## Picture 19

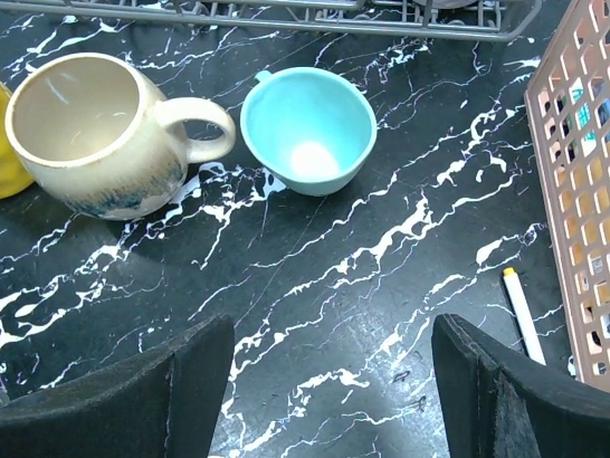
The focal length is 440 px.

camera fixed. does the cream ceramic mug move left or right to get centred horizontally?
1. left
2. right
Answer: 2
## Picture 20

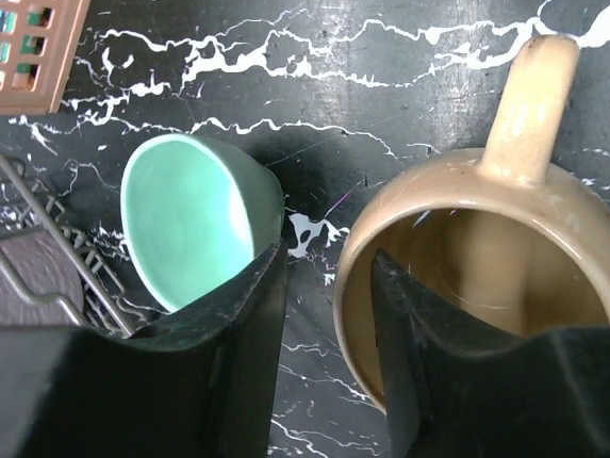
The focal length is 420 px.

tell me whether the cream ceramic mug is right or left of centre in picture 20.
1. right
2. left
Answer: 1
